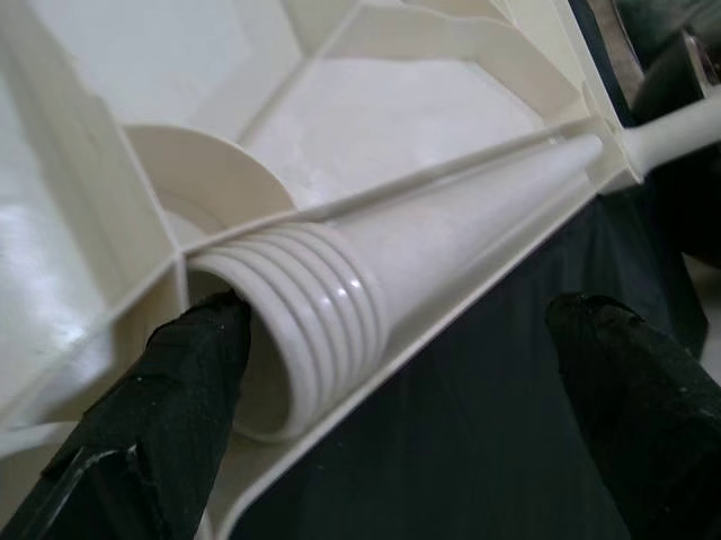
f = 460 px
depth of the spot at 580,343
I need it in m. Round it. 0.09
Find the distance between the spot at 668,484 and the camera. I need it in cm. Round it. 6
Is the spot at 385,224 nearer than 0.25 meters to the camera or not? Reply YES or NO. YES.
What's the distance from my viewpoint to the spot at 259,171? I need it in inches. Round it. 5
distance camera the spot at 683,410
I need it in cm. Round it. 6
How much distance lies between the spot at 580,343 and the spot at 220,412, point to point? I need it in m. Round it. 0.07
